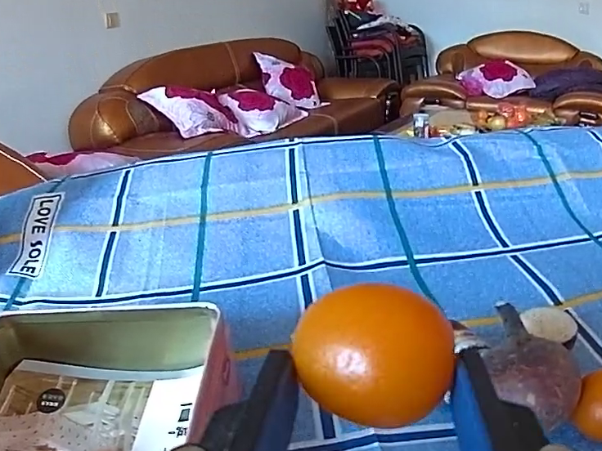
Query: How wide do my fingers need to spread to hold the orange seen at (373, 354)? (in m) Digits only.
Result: 0.038
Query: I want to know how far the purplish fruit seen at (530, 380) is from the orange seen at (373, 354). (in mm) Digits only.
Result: 108
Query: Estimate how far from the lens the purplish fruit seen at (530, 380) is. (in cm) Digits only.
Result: 18.8
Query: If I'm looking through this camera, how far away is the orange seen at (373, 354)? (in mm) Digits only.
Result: 106
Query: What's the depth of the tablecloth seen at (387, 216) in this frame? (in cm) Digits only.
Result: 39.1
